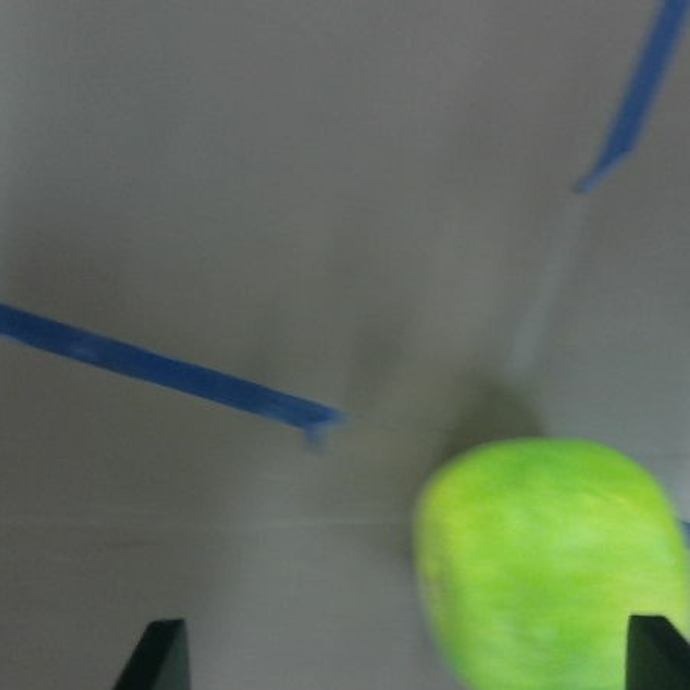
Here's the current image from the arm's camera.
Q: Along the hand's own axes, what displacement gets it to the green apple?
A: I'd say 4.1 cm to the right, 1.1 cm up and 3.2 cm forward.
